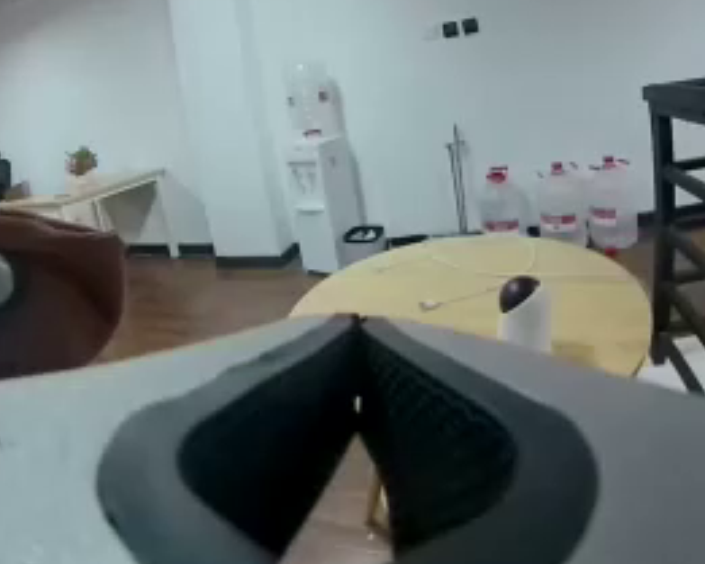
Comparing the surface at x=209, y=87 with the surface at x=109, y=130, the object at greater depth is the surface at x=109, y=130.
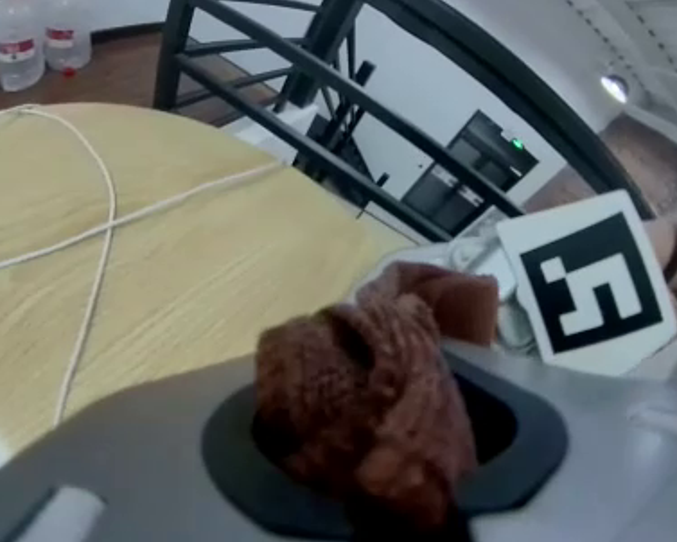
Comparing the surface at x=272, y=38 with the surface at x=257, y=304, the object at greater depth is the surface at x=272, y=38.
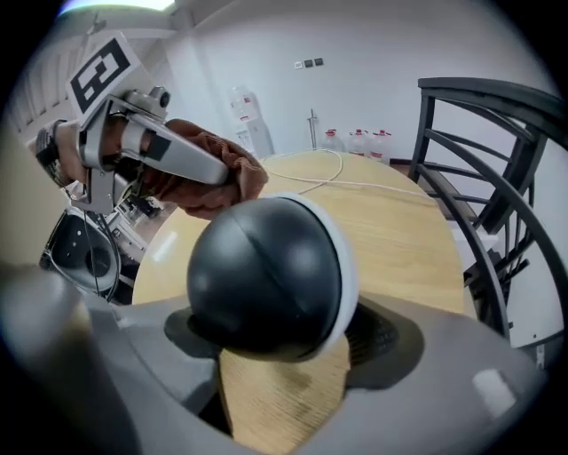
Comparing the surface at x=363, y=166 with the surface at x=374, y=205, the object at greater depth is the surface at x=363, y=166.
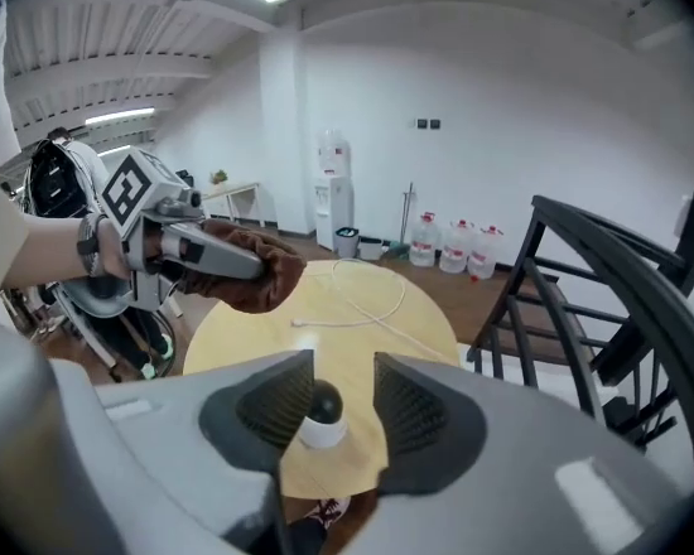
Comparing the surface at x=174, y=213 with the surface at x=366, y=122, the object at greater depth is the surface at x=366, y=122.
